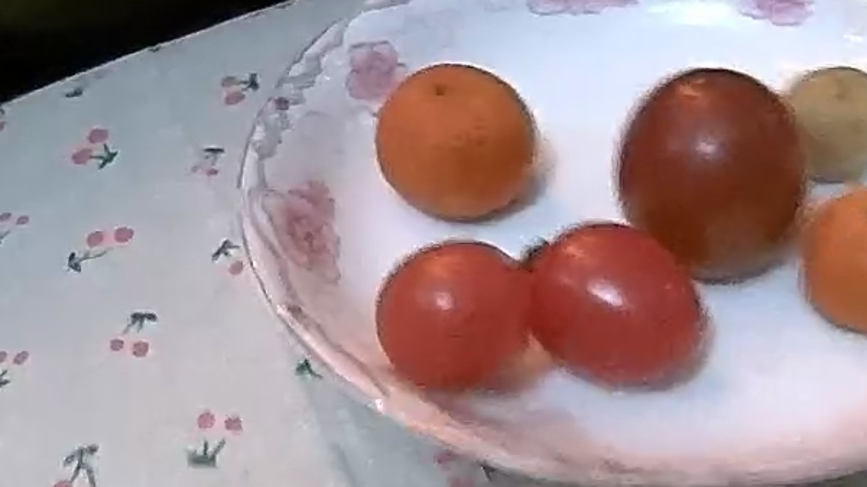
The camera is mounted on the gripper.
**Question:** Measured side to side, is the red fruit seen at (x=619, y=309) larger than 53 mm? Write 1 for yes and 0 for no.
**Answer:** 0

